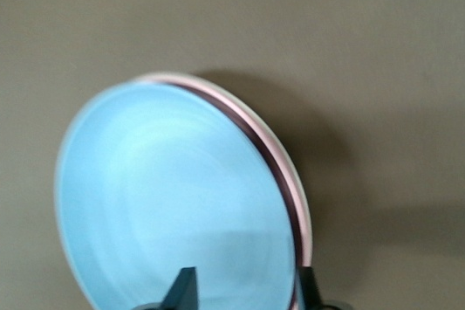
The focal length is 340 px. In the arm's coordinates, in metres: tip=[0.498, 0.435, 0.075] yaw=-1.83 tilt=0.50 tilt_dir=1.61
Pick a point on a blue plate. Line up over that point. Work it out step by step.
Blue plate: pixel (164, 188)
Spot straight below the gripper: (285, 242)
Gap right in the picture ≈ -0.096 m
Gap up in the picture ≈ 0.020 m
Picture right, in the arm's axes = (cos(yaw), sin(yaw)) = (cos(-1.83), sin(-1.83)) = (-0.256, -0.967)
Picture up, in the arm's axes = (-sin(yaw), cos(yaw)) = (0.967, -0.256)
Move = gap right · picture right + gap up · picture up = -0.096 · (-0.256, -0.967) + 0.020 · (0.967, -0.256) = (0.044, 0.088) m
Target = tip + move = (0.498, 0.435) + (0.044, 0.088) = (0.542, 0.523) m
Length of the move = √(0.044² + 0.088²) = 0.098 m
Already lined up (within 0.02 m)? 0.098 ≥ 0.02, so no
